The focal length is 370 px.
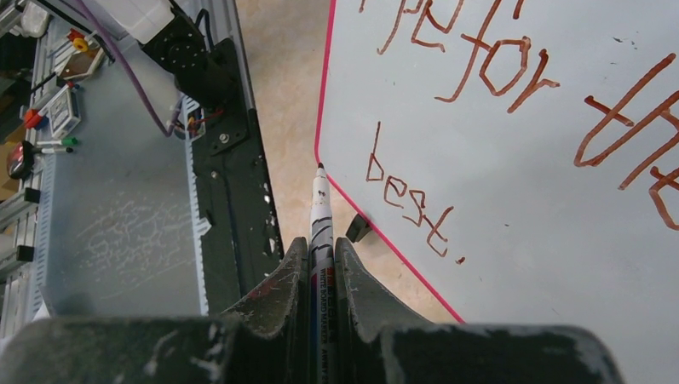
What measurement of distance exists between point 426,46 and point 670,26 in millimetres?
122

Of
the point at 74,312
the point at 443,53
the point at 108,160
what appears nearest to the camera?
the point at 443,53

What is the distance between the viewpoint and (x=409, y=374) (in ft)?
0.101

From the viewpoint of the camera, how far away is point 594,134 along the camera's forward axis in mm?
177

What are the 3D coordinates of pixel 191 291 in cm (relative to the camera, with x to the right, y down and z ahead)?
(-19.3, 13.0, 47.5)

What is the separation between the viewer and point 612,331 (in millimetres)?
204

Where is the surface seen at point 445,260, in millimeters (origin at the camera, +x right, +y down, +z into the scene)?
(85, 56, 298)

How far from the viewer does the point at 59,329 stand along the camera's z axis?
3.3cm

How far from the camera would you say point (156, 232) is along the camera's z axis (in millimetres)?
536

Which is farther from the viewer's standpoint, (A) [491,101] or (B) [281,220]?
(B) [281,220]

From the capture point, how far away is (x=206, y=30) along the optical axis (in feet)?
2.030

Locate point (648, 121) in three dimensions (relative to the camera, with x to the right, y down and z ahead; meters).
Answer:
(0.132, -0.030, 0.158)

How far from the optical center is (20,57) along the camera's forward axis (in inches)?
52.71

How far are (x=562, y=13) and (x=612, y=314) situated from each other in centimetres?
16.0

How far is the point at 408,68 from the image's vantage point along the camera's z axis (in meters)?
0.256

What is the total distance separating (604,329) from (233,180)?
428 mm

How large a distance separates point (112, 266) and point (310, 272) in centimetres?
57.7

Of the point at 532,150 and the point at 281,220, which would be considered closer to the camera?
the point at 532,150

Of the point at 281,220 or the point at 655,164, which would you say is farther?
the point at 281,220

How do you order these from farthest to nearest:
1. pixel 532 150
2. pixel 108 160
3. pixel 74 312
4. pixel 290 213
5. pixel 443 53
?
pixel 108 160 > pixel 74 312 > pixel 290 213 > pixel 443 53 > pixel 532 150

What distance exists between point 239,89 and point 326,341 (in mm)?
508

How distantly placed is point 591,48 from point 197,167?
1.618ft

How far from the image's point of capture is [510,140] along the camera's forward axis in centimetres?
21.3
